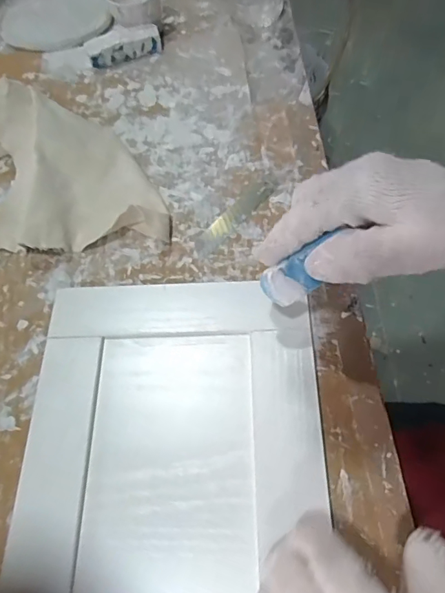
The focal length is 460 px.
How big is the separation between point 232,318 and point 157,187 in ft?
0.474

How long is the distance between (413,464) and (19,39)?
1.874 feet

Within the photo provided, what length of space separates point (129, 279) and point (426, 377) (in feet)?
3.113

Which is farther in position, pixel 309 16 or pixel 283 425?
pixel 309 16

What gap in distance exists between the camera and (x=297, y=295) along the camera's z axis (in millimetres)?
272

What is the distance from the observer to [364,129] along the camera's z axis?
1.617 m

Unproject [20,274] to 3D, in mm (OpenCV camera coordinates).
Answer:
(-155, -17, 361)

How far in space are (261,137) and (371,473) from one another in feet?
0.939

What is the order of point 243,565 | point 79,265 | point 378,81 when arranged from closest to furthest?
point 243,565
point 79,265
point 378,81

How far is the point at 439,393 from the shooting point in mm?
1082

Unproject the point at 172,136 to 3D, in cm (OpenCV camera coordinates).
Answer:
(-4.5, -14.5, 41.9)

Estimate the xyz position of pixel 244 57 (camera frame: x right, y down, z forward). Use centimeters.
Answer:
(2.3, -24.5, 47.1)

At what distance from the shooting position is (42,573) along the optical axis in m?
0.238

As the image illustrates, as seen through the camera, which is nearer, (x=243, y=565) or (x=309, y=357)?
(x=243, y=565)

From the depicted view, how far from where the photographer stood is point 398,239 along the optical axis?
234 mm

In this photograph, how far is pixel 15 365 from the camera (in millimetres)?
326

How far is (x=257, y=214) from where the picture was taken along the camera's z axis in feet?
1.216

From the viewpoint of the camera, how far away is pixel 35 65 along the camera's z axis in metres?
0.488

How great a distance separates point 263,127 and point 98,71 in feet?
0.605

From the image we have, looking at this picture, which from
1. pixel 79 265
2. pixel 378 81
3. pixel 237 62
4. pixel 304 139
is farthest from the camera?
pixel 378 81

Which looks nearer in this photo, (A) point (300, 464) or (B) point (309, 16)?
(A) point (300, 464)

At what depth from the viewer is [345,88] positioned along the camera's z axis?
1.573 meters

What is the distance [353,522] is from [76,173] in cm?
31.8
